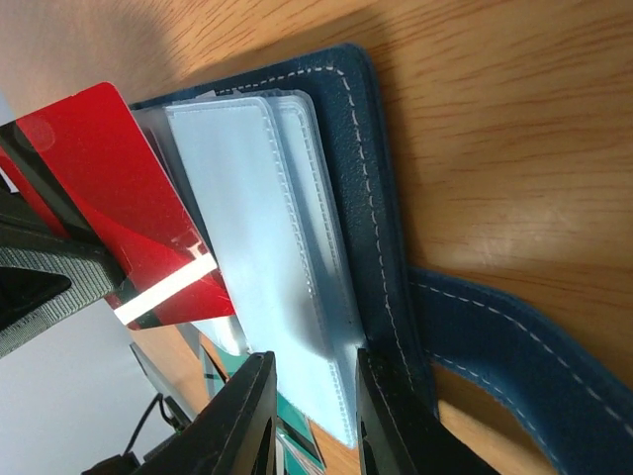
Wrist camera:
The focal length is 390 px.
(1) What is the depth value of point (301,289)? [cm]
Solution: approx. 9.0 centimetres
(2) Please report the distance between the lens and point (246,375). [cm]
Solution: approx. 7.9 centimetres
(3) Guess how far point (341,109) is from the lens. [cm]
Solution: approx. 6.5 centimetres
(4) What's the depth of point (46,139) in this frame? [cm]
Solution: approx. 11.5 centimetres
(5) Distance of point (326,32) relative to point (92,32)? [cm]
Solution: approx. 13.7 centimetres
